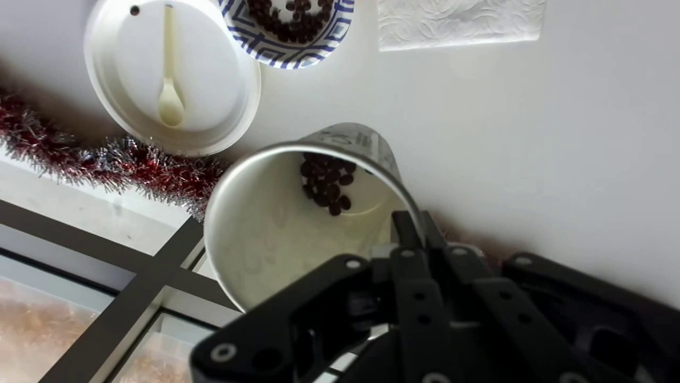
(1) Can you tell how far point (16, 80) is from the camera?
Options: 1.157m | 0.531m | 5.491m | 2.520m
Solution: 0.531m
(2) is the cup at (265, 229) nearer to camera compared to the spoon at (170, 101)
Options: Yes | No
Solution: Yes
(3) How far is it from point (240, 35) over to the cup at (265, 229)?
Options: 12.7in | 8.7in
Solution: 12.7in
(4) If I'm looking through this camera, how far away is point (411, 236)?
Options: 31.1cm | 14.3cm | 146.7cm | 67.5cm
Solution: 14.3cm
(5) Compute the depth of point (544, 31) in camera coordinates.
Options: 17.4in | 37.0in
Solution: 17.4in
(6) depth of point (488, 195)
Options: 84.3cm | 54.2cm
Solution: 54.2cm
